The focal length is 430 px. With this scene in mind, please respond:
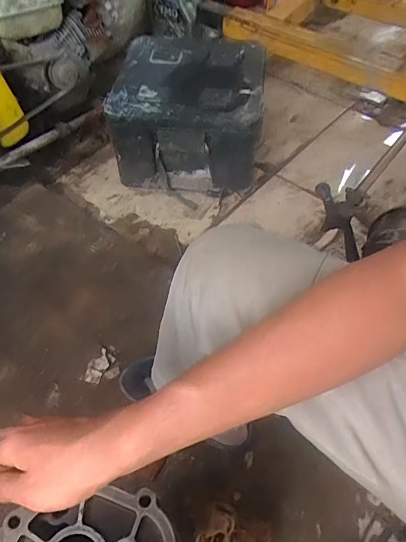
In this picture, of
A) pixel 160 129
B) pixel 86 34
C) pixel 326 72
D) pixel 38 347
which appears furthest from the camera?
pixel 326 72

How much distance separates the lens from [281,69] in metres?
1.368

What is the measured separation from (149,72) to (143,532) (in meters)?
0.987

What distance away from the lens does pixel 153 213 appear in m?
1.087

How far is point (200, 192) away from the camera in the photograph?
113.2cm

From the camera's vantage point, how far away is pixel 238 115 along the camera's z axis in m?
0.947

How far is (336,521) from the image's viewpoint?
2.201 feet

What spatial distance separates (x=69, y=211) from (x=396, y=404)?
2.966 ft

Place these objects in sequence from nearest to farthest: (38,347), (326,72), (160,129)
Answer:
(38,347), (160,129), (326,72)

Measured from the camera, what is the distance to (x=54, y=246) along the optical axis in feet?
3.294

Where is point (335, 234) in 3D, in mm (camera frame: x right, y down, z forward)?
(310, -87, 1012)

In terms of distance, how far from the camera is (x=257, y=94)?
3.266ft

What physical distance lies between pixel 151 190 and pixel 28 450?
89.1 centimetres

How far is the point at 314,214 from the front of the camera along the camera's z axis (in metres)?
1.101

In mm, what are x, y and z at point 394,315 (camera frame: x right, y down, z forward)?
(127, 29, 285)

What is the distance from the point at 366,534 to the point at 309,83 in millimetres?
1207

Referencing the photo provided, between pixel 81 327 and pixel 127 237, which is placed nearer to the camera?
pixel 81 327

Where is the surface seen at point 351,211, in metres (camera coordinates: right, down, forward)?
(0.297, -0.118, 0.859)

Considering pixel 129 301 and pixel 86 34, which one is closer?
pixel 129 301

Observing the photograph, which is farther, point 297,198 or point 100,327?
point 297,198

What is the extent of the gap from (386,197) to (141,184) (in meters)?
0.652

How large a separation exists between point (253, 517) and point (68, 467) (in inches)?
19.60

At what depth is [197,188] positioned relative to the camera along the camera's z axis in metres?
1.127
